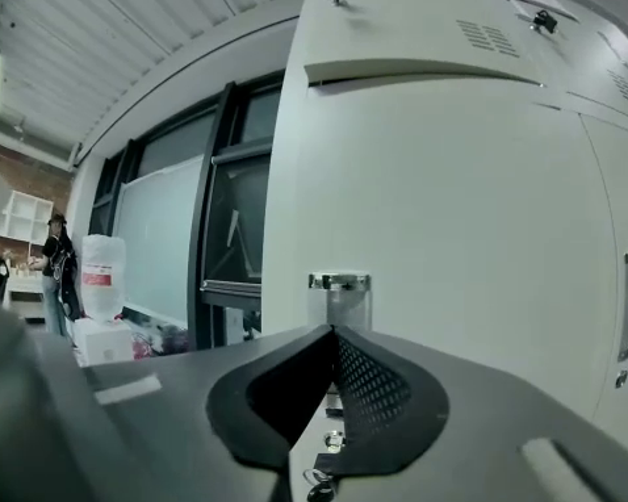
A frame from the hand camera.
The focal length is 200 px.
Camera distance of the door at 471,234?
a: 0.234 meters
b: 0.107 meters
b: 0.107 meters
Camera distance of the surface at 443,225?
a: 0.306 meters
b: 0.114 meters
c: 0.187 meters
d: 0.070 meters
b: 0.114 meters
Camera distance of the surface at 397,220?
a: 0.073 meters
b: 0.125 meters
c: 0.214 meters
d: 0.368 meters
b: 0.125 meters
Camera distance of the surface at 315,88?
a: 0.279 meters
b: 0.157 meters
b: 0.157 meters
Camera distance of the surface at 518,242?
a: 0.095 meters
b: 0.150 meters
a: 0.095 meters
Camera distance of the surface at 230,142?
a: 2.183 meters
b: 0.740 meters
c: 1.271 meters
c: 1.271 meters
